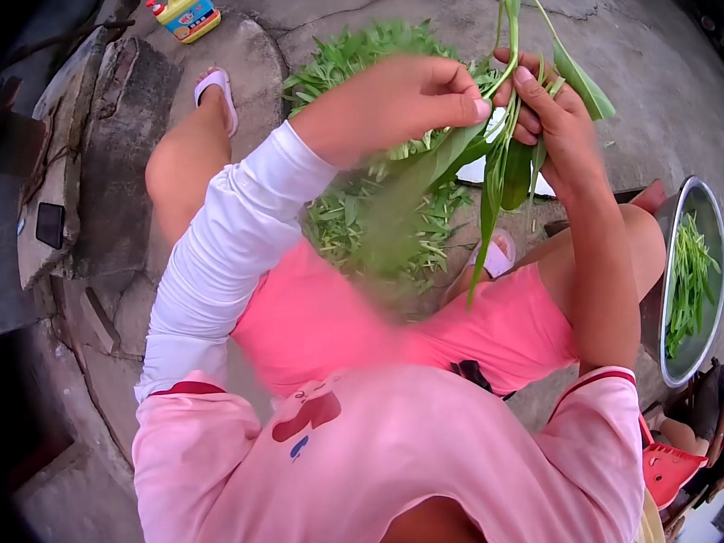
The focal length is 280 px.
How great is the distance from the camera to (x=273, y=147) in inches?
5.47

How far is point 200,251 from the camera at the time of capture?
0.563 ft

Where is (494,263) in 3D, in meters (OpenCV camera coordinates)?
(0.281, -0.017, 0.554)

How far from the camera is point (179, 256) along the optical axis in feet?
0.586

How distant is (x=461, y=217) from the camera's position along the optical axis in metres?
0.606

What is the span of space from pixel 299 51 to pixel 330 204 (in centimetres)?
43.9

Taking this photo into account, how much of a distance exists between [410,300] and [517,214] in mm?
337

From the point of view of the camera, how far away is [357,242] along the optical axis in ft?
2.014

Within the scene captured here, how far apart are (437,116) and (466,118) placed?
0.077 feet

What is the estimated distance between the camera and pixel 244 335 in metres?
0.297

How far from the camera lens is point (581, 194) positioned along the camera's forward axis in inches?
6.42

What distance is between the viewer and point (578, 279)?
0.732 ft

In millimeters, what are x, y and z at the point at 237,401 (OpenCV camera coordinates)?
(-100, 103, 191)

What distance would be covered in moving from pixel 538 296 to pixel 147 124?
0.870 metres

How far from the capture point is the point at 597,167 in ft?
0.466

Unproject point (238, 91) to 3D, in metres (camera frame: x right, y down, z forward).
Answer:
(-0.304, -0.431, 0.530)
